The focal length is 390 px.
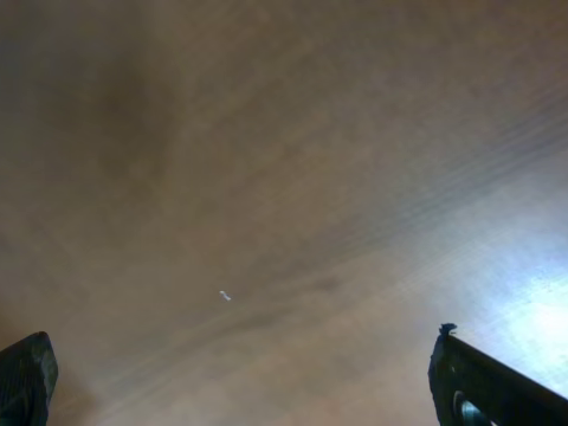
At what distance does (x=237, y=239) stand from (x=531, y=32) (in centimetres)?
21.1

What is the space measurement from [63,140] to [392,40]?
8.96 inches

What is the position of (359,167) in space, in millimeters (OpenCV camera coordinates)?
(46, -29, 247)

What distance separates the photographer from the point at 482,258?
0.251 metres

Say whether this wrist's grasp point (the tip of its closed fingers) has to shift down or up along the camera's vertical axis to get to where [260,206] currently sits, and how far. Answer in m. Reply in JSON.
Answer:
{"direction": "up", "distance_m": 0.039}

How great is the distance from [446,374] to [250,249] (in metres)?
0.179

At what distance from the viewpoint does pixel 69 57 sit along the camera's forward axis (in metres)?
0.248

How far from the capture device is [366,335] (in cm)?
26.4

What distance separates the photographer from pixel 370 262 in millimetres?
256

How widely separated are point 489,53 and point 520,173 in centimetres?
7.2

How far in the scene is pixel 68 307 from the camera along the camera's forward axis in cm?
27.7

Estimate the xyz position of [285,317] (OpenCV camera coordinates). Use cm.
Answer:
(0.1, 7.2, 26.6)

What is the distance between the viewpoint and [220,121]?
0.815ft

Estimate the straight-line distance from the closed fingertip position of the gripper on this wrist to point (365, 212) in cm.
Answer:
17.2

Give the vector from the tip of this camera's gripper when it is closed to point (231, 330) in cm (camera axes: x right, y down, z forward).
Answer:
(-2.7, 4.9, 17.6)

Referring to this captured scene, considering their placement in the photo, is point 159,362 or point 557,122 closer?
point 557,122

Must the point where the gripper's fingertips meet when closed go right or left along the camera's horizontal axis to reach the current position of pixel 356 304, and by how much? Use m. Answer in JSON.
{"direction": "right", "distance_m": 0.058}

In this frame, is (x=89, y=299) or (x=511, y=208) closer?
(x=511, y=208)

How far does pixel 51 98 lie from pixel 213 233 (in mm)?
149

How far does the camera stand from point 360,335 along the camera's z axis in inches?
10.39

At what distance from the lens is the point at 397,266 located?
0.255 m

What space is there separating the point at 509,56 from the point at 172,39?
203 mm

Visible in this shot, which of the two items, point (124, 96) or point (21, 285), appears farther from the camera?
point (21, 285)

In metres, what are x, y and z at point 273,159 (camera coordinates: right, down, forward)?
(-0.007, -0.035, 0.250)

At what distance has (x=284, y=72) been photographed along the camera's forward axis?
24.1 cm
